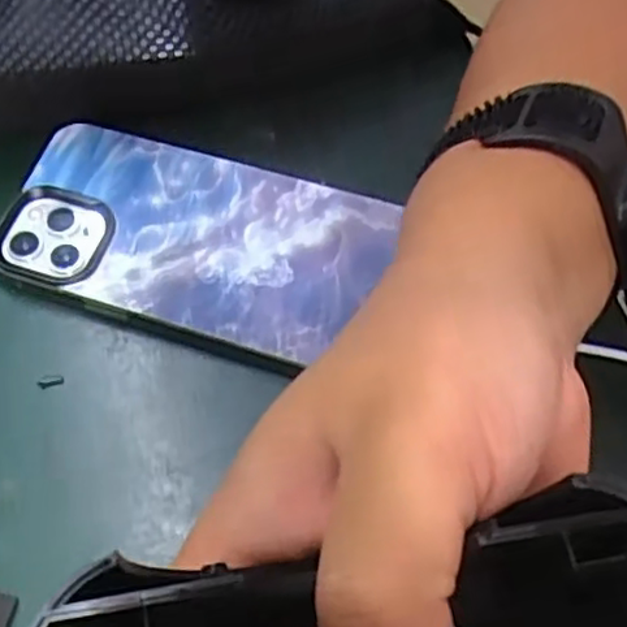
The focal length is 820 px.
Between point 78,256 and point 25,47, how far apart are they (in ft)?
0.255

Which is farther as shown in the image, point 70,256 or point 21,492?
point 70,256

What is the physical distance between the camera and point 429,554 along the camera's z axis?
13.7 centimetres

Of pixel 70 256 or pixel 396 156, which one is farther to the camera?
pixel 396 156

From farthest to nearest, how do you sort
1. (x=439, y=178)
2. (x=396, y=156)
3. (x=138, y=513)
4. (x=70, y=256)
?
1. (x=396, y=156)
2. (x=70, y=256)
3. (x=138, y=513)
4. (x=439, y=178)

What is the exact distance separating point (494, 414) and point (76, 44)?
0.217 m

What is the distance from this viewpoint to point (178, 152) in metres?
0.331

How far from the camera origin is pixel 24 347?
11.56 inches

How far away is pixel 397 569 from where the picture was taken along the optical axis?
0.135m

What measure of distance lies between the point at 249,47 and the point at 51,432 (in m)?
0.165

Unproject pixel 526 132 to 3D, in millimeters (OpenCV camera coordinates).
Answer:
(59, -51, 238)

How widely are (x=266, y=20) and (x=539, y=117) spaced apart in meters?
0.121

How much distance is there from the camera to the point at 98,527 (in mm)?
266

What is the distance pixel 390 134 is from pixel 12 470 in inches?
9.88

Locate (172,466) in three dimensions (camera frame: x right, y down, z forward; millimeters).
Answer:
(-49, 53, 277)

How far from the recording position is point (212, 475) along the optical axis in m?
0.275

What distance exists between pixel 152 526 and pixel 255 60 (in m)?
0.187

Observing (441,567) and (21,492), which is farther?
(21,492)

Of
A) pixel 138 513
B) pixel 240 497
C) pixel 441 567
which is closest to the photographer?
pixel 441 567

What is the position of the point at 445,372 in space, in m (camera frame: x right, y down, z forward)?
(0.024, 0.011, 0.155)

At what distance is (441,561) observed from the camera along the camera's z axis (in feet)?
0.451

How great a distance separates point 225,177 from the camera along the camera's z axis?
1.072 ft

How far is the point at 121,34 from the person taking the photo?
0.959ft
